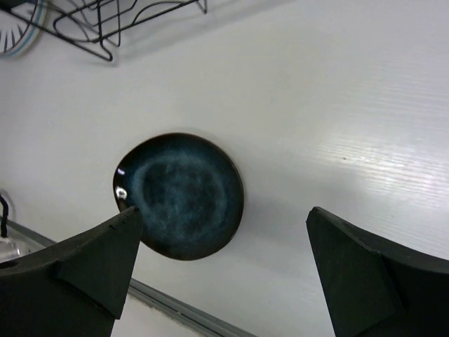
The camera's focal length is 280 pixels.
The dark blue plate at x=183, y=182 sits 9.1 inches from the gripper's fingertips.
